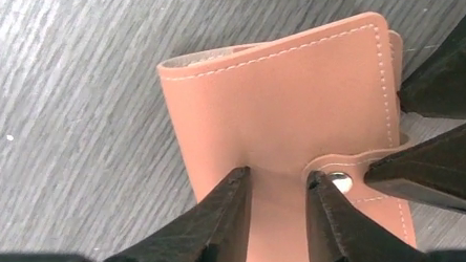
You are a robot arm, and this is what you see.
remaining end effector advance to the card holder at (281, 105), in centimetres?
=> approximately 1 centimetre
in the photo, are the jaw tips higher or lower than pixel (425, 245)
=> higher
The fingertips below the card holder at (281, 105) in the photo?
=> yes
